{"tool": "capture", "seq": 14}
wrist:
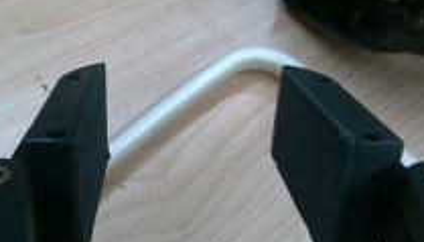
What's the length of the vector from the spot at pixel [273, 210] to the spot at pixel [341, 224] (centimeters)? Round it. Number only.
13
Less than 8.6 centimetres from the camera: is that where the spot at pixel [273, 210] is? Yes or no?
No.
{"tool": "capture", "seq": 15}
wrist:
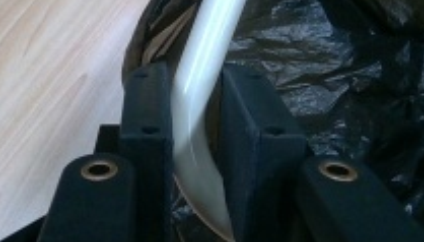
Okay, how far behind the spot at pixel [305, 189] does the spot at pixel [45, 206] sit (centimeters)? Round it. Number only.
18
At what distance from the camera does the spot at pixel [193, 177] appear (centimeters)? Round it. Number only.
10
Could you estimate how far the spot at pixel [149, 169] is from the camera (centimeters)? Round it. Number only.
8
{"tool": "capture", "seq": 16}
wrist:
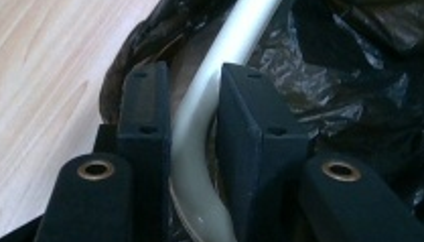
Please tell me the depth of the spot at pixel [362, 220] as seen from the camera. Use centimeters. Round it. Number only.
7
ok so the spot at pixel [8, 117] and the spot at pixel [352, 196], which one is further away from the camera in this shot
spot at pixel [8, 117]
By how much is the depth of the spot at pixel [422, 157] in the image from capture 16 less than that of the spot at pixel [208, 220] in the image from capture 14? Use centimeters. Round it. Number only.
8
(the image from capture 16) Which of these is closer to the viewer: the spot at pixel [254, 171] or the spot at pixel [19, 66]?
spot at pixel [254, 171]
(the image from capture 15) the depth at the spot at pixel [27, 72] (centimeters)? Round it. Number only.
28
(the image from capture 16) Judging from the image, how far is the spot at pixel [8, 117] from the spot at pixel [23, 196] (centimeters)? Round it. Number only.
5
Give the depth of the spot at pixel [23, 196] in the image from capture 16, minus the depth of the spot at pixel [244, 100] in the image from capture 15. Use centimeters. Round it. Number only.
16
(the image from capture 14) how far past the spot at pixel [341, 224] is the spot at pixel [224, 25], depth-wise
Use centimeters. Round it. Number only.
17
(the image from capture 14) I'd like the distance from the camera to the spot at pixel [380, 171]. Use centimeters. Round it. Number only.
8
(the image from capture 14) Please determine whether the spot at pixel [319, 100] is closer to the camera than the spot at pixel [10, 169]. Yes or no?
No.
